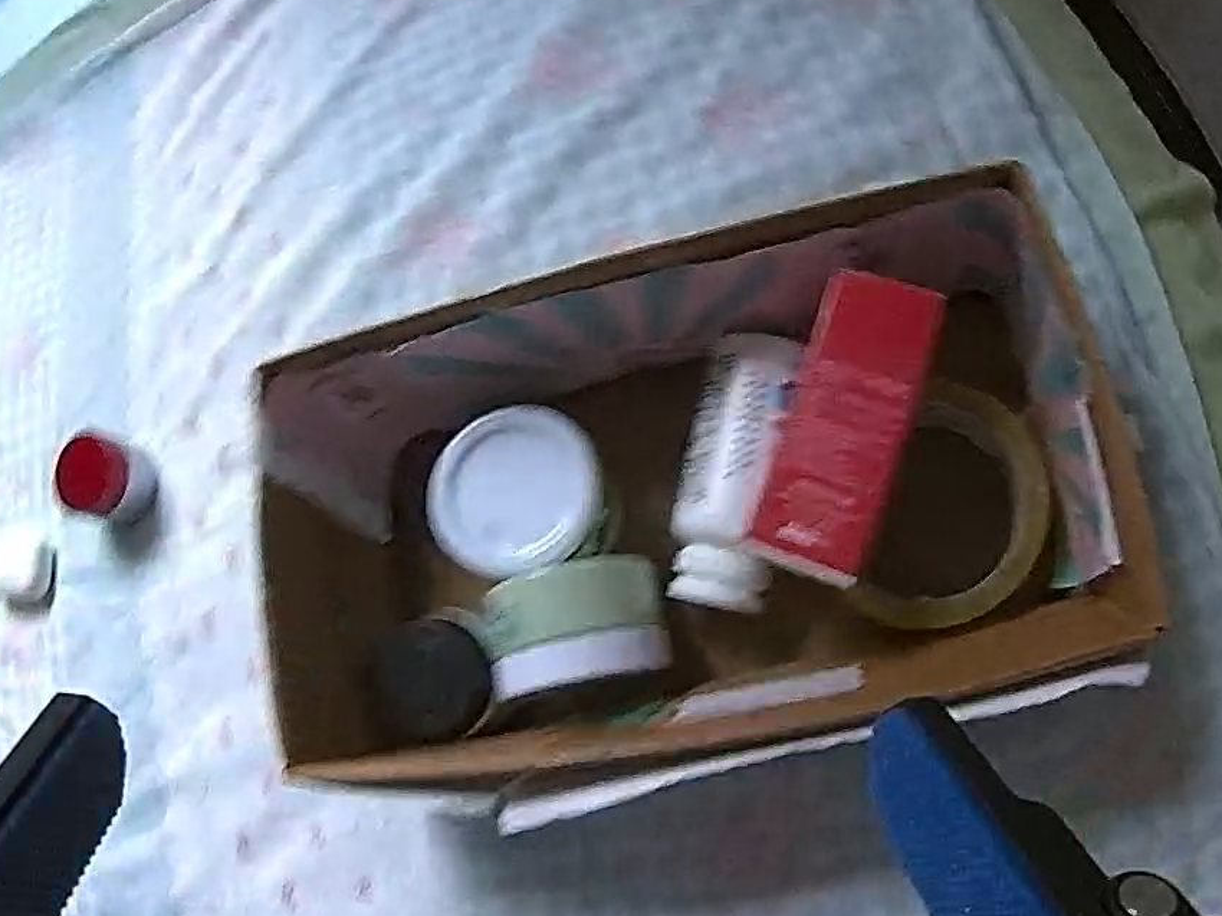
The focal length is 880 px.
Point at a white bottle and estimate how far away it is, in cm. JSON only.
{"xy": [741, 410], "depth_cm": 32.6}
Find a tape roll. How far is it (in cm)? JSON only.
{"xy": [956, 410], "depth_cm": 30.2}
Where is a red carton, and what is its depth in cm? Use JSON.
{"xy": [867, 358], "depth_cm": 27.5}
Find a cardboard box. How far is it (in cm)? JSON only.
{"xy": [613, 338], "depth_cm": 35.4}
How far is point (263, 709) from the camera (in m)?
0.439
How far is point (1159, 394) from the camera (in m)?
0.287
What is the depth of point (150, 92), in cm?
60.3
